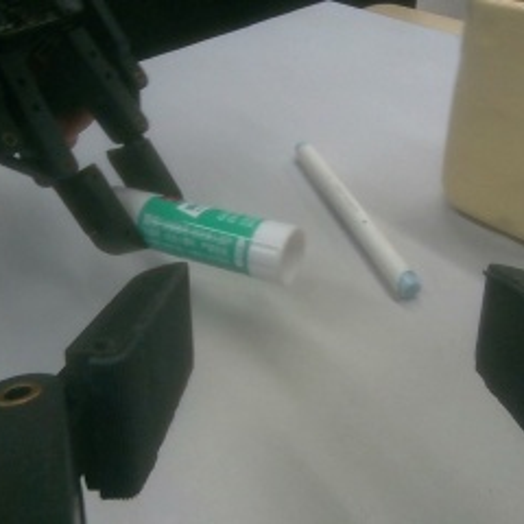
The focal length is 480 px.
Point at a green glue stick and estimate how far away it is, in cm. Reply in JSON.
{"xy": [239, 243], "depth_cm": 18.9}
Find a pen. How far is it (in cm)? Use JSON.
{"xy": [396, 274], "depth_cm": 22.5}
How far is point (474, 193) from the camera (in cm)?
24.7
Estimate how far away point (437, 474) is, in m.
0.17
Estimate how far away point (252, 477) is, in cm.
17.1
